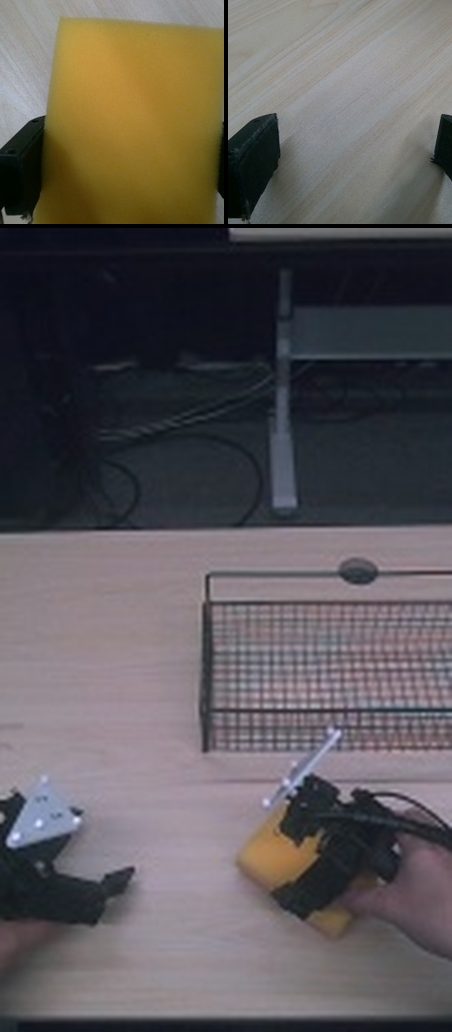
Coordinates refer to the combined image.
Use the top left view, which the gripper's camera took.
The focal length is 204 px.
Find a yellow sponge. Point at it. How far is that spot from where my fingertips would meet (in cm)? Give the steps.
Where the fingertips would meet: pixel (121, 123), depth ≈ 11.2 cm
Yellow sponge: pixel (136, 122), depth ≈ 7.5 cm
Ahead = object depth - fingertip depth = 7.5 - 11.2 = -3.7 cm
Right of the fingertips ≈ 0.3 cm
Down from the fingertips ≈ -0.3 cm
Distance = √(ahead² + right² + down²) = √((-3.7)² + 0.3² + (-0.3)²) = 3.7 cm
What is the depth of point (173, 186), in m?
0.07
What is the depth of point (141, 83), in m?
0.07
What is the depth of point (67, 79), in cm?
7.8
